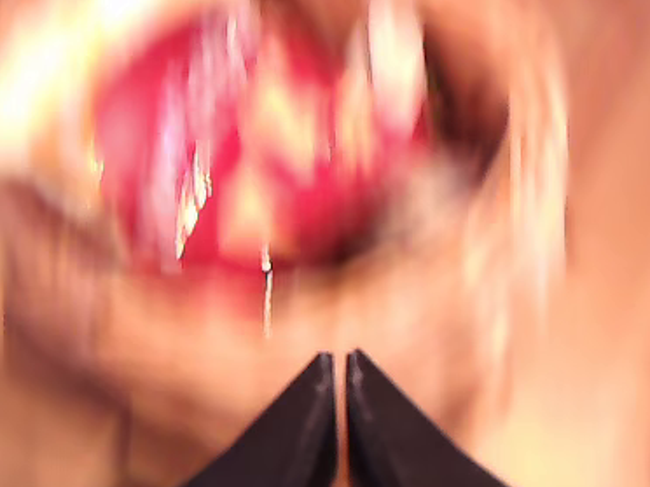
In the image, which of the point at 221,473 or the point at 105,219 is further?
the point at 105,219

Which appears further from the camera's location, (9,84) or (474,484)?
(9,84)

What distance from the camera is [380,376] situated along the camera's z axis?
0.122 meters

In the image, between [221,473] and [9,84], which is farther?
[9,84]

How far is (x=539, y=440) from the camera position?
310 millimetres

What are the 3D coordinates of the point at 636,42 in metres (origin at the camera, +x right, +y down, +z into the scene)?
(0.154, -0.099, 0.390)

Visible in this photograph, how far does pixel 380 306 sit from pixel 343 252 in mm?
35

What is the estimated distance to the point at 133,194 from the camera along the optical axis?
0.844 ft

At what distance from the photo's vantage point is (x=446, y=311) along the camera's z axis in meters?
0.231

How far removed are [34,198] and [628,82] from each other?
27.8cm

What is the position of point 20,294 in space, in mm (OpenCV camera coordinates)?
(-140, 23, 363)

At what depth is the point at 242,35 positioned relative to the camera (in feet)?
0.911

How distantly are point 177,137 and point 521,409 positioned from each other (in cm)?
17.1

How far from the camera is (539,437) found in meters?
0.310

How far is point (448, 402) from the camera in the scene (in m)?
0.321

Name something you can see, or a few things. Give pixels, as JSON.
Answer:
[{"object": "basket", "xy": [512, 212]}]

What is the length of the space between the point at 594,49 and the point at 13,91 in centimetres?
27.5

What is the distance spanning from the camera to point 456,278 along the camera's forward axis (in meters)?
0.233
